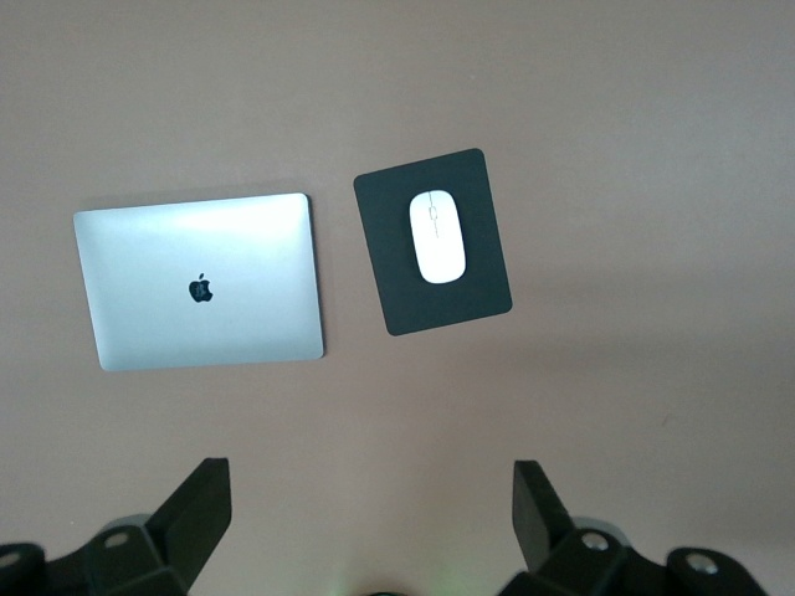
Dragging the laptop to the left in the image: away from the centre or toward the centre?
away from the centre
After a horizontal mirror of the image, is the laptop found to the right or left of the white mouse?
right
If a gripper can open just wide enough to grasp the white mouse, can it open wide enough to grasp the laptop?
no
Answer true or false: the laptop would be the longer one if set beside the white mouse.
true
